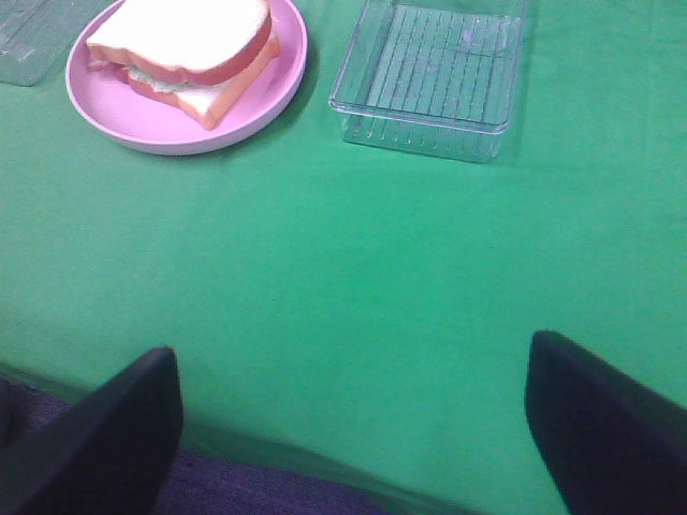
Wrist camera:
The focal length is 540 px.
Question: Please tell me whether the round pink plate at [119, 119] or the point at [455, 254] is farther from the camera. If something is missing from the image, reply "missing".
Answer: round pink plate at [119, 119]

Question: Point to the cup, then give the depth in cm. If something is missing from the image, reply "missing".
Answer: missing

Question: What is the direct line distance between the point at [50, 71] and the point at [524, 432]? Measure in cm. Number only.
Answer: 50.5

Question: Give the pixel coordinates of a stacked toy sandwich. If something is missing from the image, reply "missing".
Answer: [184, 55]

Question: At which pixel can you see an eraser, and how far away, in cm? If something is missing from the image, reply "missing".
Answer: missing

